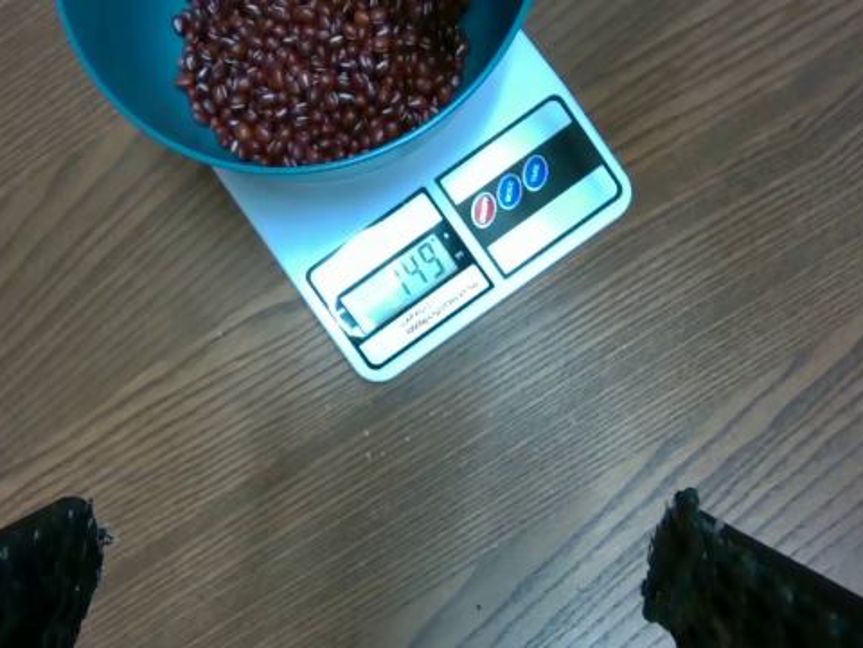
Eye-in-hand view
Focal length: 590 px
The alignment correction needed for the scale near <529, 162> in the gripper's own frame is 7 cm right and 2 cm up.
